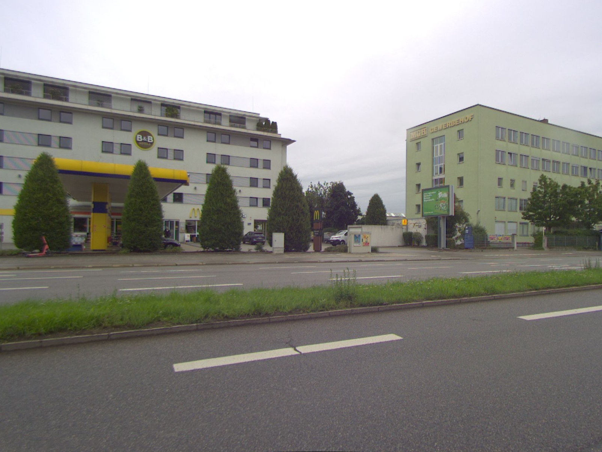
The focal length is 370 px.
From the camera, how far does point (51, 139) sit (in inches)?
1711

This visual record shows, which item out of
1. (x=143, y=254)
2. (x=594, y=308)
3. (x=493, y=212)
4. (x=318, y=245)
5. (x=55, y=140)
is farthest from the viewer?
(x=493, y=212)

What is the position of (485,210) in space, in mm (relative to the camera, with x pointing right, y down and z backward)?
(26129, -2043, -50938)

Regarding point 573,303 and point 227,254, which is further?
point 227,254

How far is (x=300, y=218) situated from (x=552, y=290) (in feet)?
63.1

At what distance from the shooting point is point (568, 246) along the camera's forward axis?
42.3 metres

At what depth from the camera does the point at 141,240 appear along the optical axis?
2285 centimetres

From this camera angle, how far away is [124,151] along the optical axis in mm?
46656

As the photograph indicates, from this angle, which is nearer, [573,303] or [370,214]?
[573,303]

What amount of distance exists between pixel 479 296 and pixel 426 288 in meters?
1.31

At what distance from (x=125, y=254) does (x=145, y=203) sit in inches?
150

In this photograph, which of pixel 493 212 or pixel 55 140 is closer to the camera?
pixel 55 140

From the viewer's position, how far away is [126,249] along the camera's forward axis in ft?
73.8

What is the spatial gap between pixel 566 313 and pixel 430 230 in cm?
3545

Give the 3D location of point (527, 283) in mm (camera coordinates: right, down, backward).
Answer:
(5791, 1419, -9148)

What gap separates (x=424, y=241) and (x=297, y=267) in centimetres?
2857

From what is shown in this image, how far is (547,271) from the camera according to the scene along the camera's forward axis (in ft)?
32.6

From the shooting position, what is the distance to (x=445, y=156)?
5486 centimetres

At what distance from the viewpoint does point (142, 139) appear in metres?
47.4

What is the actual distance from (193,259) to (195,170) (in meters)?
33.4

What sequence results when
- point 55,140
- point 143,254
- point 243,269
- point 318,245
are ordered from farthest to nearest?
1. point 55,140
2. point 318,245
3. point 143,254
4. point 243,269

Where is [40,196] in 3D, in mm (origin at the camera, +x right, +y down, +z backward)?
(-13922, -1518, -20657)

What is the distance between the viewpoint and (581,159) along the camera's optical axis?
62260 mm
